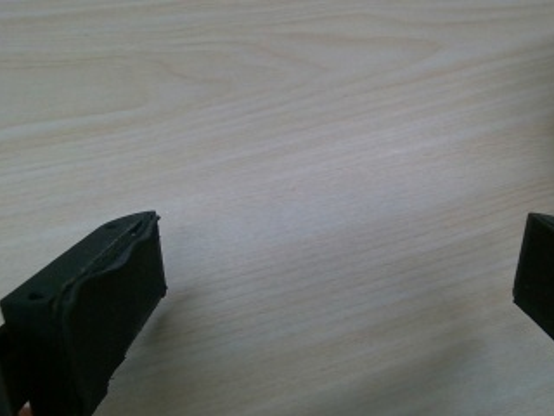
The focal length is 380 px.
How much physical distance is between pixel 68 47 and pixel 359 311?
0.151 meters

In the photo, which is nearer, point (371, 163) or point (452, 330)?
point (452, 330)

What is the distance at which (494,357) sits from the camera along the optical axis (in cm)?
10.0

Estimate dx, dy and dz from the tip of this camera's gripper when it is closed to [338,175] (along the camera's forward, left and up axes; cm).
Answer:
(1.7, -0.3, 1.7)

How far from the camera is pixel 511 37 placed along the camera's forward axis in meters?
0.169

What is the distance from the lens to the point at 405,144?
0.445ft

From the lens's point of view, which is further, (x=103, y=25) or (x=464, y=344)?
(x=103, y=25)

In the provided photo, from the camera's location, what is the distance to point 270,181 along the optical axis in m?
0.127

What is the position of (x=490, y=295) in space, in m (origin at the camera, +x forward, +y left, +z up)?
(0.108, -0.065, -0.026)

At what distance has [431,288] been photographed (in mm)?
109

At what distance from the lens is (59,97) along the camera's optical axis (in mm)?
143

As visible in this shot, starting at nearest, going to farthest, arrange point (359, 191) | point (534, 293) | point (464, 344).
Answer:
point (534, 293) < point (464, 344) < point (359, 191)

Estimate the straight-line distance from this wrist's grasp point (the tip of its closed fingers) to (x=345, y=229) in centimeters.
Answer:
0.8

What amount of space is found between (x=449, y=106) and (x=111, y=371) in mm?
144

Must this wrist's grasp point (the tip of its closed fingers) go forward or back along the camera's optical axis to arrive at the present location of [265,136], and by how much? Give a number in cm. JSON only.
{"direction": "forward", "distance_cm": 2.5}

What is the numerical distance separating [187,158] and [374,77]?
0.083 meters

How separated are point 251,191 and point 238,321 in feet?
0.138

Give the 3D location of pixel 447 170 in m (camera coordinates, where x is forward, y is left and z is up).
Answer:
(0.130, -0.061, 0.013)

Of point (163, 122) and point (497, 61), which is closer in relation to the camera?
point (163, 122)

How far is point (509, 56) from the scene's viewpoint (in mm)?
163

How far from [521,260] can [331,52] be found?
0.376 ft

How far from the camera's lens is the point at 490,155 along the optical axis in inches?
5.29

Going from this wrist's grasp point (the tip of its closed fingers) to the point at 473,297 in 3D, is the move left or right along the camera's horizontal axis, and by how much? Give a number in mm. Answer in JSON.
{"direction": "right", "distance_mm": 40}

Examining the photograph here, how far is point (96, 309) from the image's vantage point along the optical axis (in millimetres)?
66

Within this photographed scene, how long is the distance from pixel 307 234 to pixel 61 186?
8.0cm

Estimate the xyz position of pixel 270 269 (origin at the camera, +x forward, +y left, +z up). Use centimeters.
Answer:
(11.2, 0.2, -1.8)

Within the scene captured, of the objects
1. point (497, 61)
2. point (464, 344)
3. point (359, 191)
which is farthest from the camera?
point (497, 61)
